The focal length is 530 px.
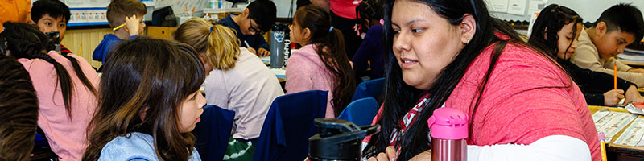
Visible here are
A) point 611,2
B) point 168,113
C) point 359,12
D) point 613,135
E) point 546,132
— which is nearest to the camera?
point 546,132

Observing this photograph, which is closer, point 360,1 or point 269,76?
point 269,76

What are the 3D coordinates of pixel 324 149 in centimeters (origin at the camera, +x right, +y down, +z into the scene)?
(0, 7, 56)

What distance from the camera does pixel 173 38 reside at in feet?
8.05

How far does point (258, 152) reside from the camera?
2039mm

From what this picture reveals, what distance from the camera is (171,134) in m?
1.25

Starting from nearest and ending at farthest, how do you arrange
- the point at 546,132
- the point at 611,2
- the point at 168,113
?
the point at 546,132 → the point at 168,113 → the point at 611,2

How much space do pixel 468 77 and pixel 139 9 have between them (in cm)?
329

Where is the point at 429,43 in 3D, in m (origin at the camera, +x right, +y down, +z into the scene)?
(0.21, -0.07, 1.04)

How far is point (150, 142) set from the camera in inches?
48.3

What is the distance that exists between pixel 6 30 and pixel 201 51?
772 millimetres

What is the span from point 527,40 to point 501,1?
4.74 meters

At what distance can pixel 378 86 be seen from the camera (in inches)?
98.4

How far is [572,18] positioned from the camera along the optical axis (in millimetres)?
2908

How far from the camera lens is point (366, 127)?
1.99 feet

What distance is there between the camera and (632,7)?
136 inches

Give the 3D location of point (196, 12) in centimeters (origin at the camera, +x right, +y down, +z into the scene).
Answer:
(-144, -78, 609)

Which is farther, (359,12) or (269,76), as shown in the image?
(359,12)

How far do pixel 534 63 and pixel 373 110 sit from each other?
1085 millimetres

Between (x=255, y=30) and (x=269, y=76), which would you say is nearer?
(x=269, y=76)

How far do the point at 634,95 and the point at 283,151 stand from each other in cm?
179

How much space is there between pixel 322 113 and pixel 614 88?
5.20 feet

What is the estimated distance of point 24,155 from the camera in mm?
535
